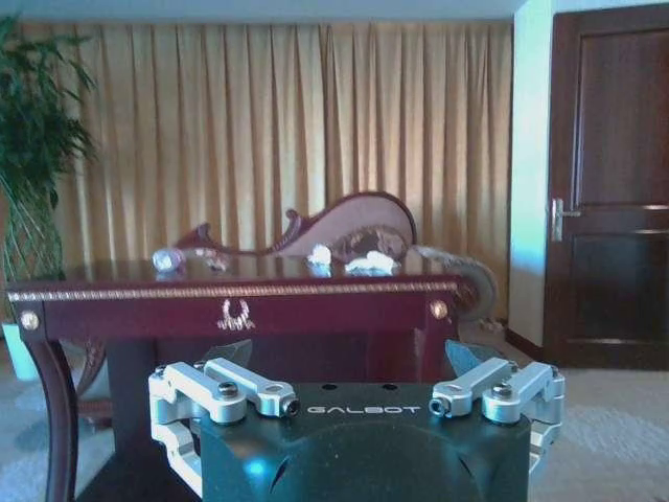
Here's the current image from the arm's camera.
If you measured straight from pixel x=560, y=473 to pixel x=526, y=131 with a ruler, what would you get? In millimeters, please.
approximately 2004 mm
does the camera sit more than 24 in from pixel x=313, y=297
yes
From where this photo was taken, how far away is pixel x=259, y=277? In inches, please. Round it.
approximately 43 in
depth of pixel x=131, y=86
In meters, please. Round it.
approximately 3.02 m
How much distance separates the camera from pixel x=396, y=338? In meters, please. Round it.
approximately 1.53 m
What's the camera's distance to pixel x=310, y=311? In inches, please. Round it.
approximately 43 in
